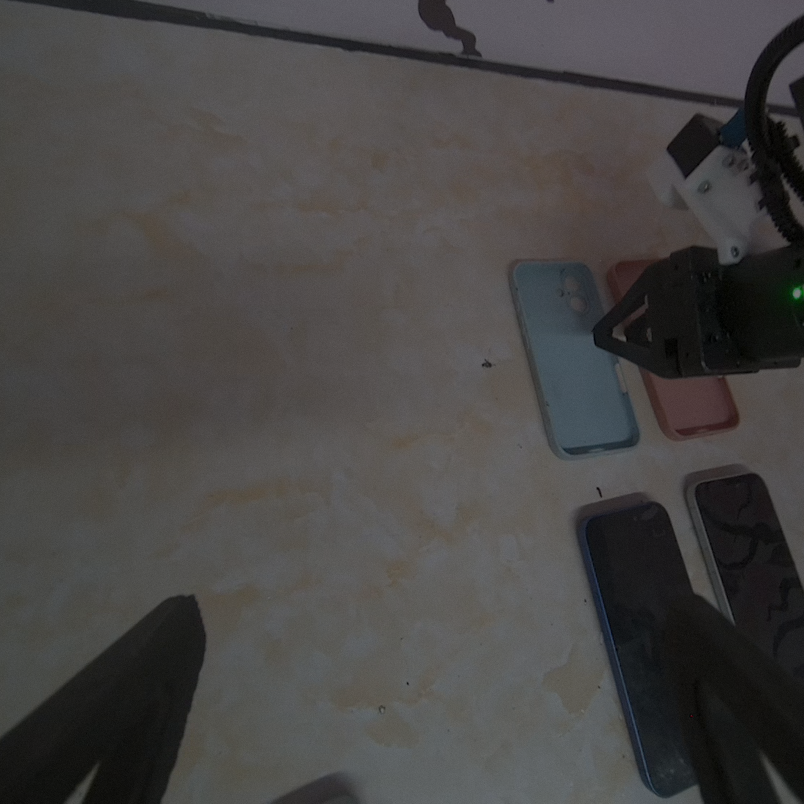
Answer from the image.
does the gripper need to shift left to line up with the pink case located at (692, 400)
no
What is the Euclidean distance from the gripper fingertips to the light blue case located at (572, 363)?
roughly 30.7 centimetres
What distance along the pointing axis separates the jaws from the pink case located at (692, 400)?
roughly 27.4 centimetres
